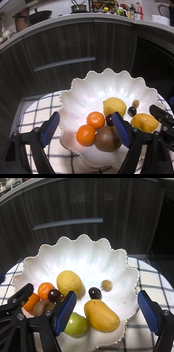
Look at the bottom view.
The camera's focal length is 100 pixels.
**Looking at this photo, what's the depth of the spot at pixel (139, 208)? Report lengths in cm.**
55.3 cm.

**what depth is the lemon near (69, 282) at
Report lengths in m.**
0.198 m.

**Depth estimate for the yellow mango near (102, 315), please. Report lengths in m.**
0.149 m.

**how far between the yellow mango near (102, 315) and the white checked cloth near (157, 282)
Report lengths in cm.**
18.1 cm.

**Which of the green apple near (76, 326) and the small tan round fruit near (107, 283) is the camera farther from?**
The small tan round fruit.

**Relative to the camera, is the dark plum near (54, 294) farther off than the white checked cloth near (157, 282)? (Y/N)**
N.

